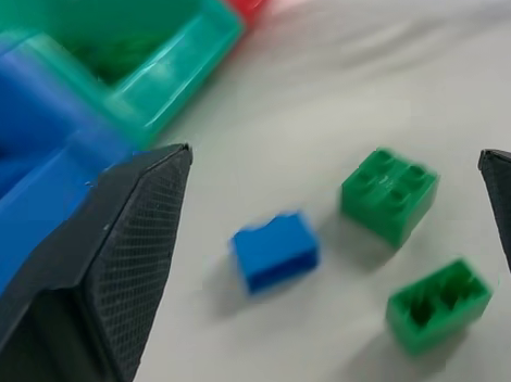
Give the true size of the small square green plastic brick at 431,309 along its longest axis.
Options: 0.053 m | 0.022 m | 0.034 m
0.034 m
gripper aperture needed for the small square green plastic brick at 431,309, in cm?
2.2 cm.
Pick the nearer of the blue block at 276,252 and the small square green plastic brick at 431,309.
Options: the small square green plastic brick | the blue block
the small square green plastic brick
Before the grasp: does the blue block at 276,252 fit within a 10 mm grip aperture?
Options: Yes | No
No
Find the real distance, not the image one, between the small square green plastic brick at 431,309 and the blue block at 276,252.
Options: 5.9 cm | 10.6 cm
5.9 cm
